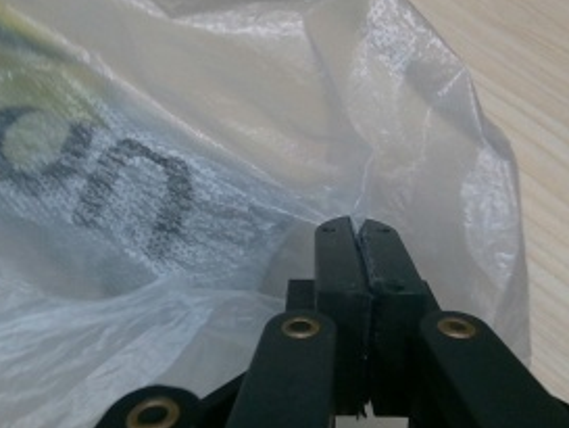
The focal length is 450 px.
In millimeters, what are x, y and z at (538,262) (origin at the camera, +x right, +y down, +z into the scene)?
(105, 20, 180)

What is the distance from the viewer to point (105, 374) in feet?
0.481

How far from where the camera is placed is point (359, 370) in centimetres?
8.0

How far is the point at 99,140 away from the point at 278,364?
0.147 m

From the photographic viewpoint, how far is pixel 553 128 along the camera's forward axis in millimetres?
207

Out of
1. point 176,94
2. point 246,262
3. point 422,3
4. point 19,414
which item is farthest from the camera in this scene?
point 422,3

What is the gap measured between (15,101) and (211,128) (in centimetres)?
7.8

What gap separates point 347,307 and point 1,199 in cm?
15.2

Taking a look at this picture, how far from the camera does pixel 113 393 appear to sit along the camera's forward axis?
14.2 cm

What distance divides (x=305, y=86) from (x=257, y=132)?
30 mm

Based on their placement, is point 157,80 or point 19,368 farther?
point 157,80

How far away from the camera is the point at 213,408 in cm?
6.3

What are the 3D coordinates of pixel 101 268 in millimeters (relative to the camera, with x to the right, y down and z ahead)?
(-67, 20, 170)

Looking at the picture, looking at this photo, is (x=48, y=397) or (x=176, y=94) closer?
(x=48, y=397)

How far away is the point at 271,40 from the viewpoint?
20.4cm

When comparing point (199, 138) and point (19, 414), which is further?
point (199, 138)

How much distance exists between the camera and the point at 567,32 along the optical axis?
23.2 cm

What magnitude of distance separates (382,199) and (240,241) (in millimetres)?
58

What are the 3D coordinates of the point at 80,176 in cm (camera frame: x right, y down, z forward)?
(-7.8, -1.4, 17.9)

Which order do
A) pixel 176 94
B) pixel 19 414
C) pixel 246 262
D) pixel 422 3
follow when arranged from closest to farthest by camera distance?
pixel 19 414, pixel 246 262, pixel 176 94, pixel 422 3

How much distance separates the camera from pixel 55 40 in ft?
0.641

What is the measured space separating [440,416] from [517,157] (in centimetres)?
16.8

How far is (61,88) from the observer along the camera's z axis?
190 millimetres
